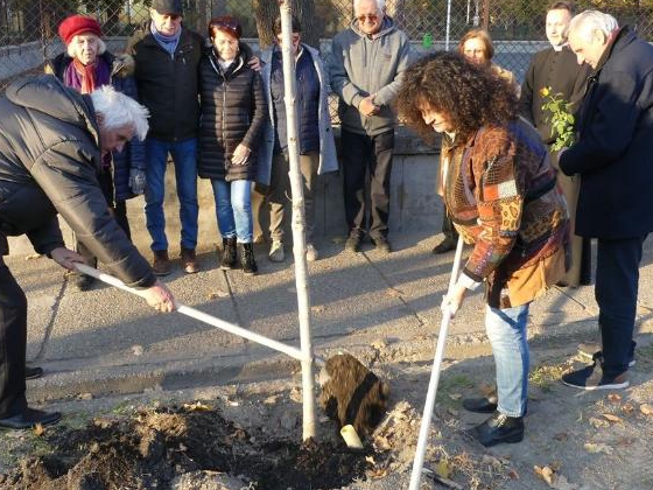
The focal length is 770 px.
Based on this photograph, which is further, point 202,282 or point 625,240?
point 202,282

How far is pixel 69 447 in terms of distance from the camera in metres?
3.55

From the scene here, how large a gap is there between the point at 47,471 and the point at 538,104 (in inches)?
163

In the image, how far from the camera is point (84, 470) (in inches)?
122

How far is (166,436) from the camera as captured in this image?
11.3 feet

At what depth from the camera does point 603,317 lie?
162 inches

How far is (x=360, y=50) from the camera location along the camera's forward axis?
6.02m

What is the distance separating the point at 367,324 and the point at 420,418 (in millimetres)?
1463

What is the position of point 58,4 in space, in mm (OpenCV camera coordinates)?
(-2656, -2391, 7699)

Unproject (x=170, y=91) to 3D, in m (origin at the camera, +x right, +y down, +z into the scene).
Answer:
(-1.12, -1.10, 5.57)

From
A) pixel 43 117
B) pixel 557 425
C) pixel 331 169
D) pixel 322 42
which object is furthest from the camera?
pixel 322 42

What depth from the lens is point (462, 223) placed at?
10.6 feet

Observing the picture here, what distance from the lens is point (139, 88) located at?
5.63 meters

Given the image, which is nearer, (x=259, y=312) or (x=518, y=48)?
(x=259, y=312)

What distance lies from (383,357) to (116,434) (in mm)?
1725

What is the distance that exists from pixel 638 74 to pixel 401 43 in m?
2.57

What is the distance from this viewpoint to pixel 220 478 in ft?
10.3

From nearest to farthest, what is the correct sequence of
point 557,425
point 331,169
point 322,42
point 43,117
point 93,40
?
point 43,117, point 557,425, point 93,40, point 331,169, point 322,42

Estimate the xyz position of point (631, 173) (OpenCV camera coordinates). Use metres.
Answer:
(1.55, -0.36, 3.88)

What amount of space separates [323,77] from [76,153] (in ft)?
10.1

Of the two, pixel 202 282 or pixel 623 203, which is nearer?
pixel 623 203

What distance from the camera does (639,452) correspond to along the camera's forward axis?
141 inches

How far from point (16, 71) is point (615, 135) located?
957 cm
